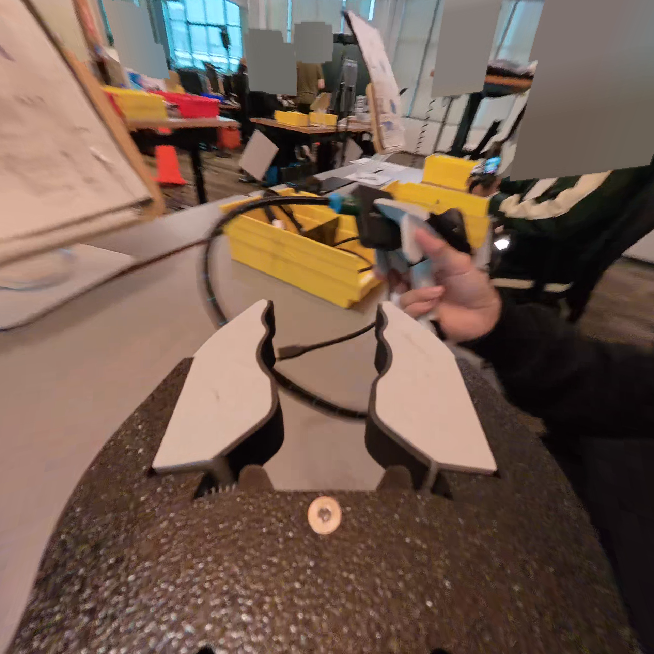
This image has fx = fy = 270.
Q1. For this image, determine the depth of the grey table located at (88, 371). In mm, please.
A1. 315

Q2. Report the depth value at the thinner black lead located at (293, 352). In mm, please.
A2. 377

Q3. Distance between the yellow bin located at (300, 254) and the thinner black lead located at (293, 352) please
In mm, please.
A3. 170

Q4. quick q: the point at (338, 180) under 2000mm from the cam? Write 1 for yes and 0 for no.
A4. 1

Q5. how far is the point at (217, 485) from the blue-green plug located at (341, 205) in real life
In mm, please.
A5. 263

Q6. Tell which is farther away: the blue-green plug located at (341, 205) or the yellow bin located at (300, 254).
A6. yellow bin

